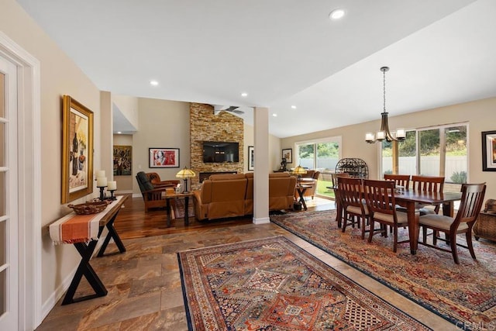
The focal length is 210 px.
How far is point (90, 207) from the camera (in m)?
2.037
